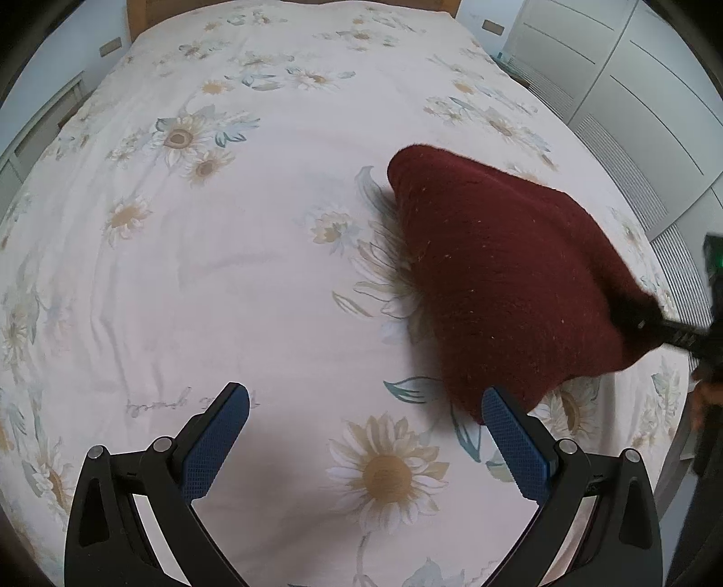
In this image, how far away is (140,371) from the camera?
169mm

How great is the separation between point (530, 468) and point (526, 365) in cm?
10.5

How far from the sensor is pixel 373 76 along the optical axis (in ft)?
1.393

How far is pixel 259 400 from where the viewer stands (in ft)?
0.601

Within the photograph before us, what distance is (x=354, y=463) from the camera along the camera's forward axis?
17.7 centimetres

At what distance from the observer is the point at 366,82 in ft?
1.325

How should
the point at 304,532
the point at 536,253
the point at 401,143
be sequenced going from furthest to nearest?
1. the point at 401,143
2. the point at 536,253
3. the point at 304,532

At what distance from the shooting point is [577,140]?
536 mm

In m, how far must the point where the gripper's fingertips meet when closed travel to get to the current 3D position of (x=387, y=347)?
0.085

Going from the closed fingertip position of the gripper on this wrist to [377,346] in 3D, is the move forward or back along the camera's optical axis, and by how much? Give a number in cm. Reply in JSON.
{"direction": "forward", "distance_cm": 8.3}

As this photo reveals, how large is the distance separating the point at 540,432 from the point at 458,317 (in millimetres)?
113

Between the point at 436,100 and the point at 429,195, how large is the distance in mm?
370

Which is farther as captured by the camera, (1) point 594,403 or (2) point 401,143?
(2) point 401,143

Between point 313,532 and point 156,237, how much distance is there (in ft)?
0.976

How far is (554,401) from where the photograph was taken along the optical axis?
219mm

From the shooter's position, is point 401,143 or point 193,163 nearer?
point 193,163

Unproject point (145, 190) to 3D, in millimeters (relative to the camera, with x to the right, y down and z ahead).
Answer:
(-266, -136, 232)

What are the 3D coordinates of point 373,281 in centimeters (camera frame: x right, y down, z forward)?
(0.5, -1.9, 23.4)

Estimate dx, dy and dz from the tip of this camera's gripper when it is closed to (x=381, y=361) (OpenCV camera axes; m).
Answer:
(0.010, 0.009, 0.079)

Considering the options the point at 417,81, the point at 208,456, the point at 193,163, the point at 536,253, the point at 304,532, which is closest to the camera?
the point at 208,456

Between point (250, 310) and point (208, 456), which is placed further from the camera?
point (250, 310)

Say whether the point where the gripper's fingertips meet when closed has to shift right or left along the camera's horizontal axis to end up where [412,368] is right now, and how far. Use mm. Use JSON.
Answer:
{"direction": "right", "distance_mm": 35}

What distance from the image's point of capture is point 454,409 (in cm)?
20.4

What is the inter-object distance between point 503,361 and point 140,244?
0.334m

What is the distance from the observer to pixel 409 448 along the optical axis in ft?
0.613

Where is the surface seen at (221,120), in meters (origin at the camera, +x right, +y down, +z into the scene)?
(-0.214, -0.267, 0.299)

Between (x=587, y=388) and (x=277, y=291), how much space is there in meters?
0.337
